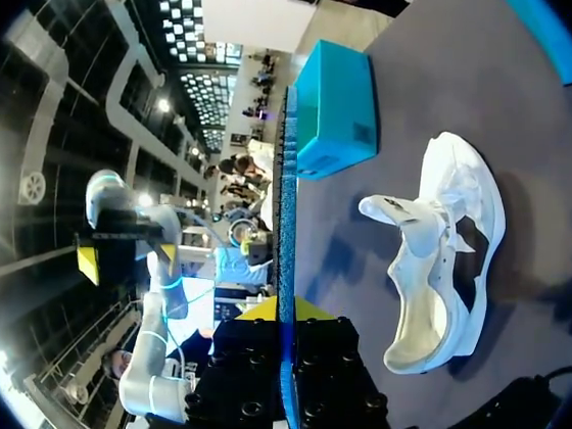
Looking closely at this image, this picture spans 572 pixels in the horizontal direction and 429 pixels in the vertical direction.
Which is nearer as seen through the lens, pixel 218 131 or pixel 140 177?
pixel 140 177

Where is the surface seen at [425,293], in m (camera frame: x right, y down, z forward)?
(0.163, 0.092, 0.201)

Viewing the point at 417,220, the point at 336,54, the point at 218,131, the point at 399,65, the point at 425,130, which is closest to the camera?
the point at 417,220

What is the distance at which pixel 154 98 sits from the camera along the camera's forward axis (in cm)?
550.3

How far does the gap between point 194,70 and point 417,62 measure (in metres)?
8.176

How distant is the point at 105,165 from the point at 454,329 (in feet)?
21.031

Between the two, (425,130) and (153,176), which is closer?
(425,130)

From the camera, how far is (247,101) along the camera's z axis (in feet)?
21.235

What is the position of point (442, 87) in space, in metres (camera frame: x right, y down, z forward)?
(0.249, -0.204, 0.229)

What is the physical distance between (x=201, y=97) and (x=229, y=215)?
592.7 centimetres

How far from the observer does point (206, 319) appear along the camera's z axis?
174.3 centimetres

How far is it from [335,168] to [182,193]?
783.5 centimetres

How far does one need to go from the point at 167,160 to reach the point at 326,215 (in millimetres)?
7870

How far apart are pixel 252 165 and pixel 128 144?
5.224 metres

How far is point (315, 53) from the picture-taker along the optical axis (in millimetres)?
457

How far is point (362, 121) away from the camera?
41.0 centimetres

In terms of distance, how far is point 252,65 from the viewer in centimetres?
582.0

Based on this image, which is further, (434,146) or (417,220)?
(434,146)

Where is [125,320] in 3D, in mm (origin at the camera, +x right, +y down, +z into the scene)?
(-4971, 3226, 4642)

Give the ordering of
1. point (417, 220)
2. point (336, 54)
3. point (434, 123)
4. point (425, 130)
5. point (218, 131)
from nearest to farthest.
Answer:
point (417, 220)
point (434, 123)
point (425, 130)
point (336, 54)
point (218, 131)

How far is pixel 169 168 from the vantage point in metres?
6.967

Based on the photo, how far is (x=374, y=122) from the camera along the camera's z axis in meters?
0.418

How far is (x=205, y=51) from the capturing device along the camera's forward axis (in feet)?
16.915
